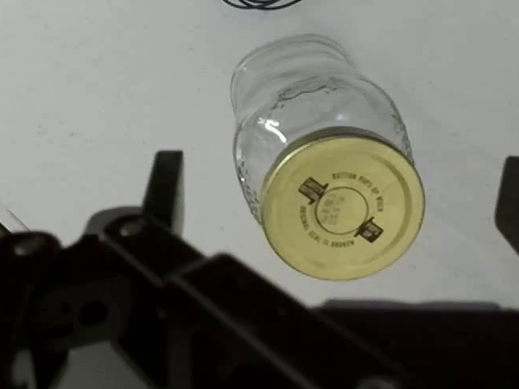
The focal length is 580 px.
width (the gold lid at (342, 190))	6.4 centimetres
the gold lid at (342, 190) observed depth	22.9 centimetres
